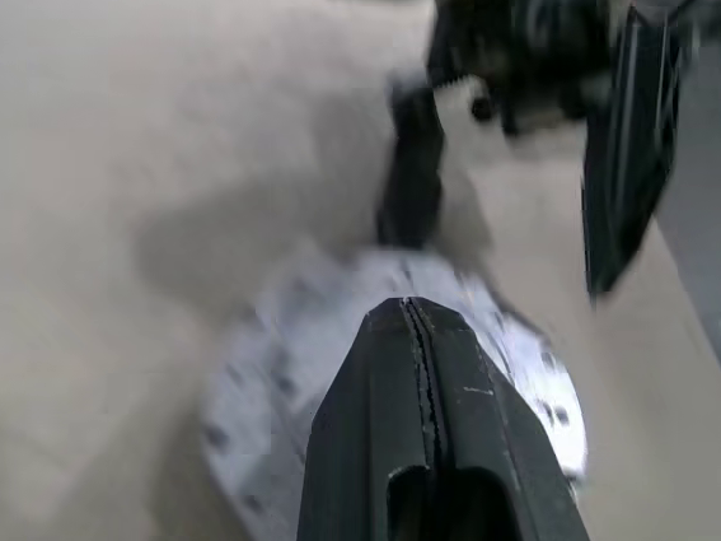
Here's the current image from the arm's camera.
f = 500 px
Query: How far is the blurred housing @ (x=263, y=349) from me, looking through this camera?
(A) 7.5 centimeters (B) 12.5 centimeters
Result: (B)
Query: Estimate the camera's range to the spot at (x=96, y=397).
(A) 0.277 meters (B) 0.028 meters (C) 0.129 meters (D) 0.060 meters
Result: (C)
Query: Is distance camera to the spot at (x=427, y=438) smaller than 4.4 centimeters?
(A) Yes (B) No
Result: (B)
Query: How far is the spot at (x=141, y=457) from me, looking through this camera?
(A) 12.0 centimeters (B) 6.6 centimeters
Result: (A)
